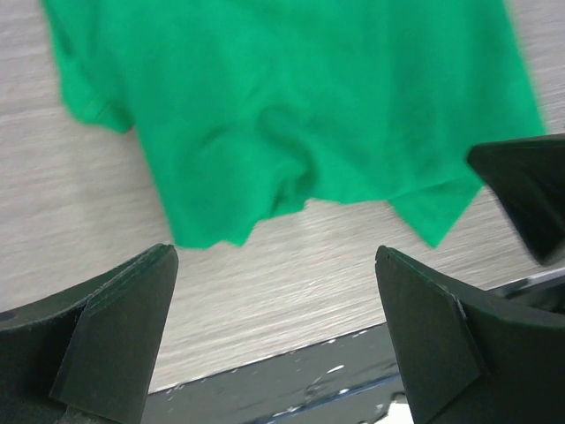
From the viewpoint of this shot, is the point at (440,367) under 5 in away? yes
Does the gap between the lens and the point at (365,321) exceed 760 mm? no
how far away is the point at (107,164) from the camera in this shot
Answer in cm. about 23.8 cm
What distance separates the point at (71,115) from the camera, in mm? about 227 mm
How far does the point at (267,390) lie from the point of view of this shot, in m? about 0.305 m
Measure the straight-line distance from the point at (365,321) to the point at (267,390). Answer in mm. about 108 mm
